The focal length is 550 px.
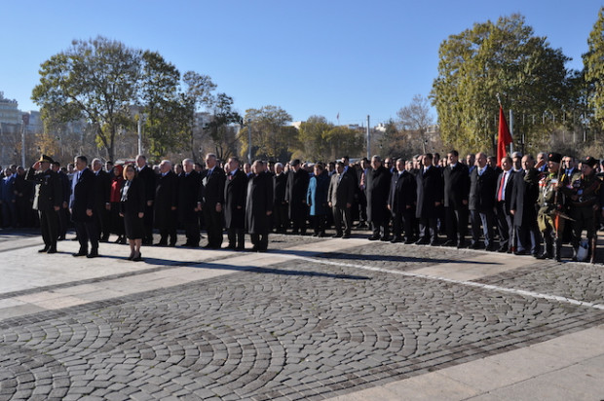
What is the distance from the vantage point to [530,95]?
3562 centimetres

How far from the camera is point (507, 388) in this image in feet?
13.8

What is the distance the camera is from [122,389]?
441cm

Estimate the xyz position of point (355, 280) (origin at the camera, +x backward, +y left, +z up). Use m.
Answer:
(-8.50, -0.82, -1.24)

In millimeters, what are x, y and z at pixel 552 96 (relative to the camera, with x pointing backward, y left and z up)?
(-35938, -16425, 6793)

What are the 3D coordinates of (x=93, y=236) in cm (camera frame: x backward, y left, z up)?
(-1162, 443, -75)

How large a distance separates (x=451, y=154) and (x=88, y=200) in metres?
7.63

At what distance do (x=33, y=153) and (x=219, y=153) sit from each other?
2593cm

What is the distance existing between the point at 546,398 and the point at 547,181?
625 centimetres

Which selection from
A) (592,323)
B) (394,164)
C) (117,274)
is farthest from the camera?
(394,164)

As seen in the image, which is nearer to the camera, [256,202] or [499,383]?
[499,383]

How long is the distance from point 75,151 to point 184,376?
69.8 metres

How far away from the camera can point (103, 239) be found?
14.4m

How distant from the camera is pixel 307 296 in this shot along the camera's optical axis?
7.55 metres

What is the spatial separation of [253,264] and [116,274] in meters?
2.44

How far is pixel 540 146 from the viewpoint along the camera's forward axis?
43500 millimetres

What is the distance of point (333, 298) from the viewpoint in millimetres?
7375

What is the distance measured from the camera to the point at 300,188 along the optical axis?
14883mm

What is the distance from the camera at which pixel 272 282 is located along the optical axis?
28.1 feet

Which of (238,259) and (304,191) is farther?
(304,191)

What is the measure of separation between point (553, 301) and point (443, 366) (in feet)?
9.33

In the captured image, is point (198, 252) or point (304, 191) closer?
point (198, 252)

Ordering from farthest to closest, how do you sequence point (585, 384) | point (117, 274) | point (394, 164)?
point (394, 164)
point (117, 274)
point (585, 384)
